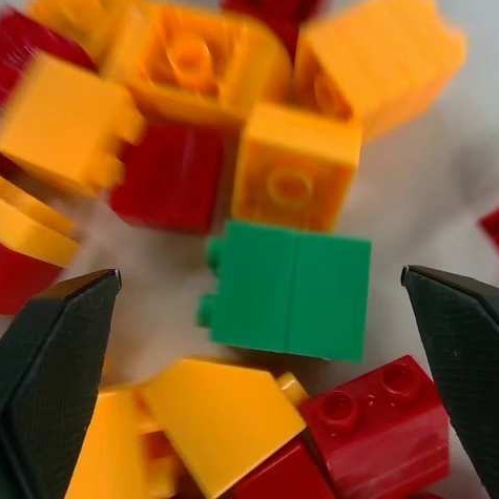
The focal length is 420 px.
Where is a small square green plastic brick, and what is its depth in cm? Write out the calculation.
Location: (246, 315)
Opposite edges: (239, 346), (255, 225)
Size in pixels = sqrt((255 - 239)^2 + (346 - 225)^2) = 122 px
Actual size: about 3.0 cm
Distance = focal length * actual size / size in pixels = 420 * 3.0 / 122 = 10.3 cm
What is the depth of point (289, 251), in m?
0.104
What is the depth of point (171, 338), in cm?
12.7
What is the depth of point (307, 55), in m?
0.117
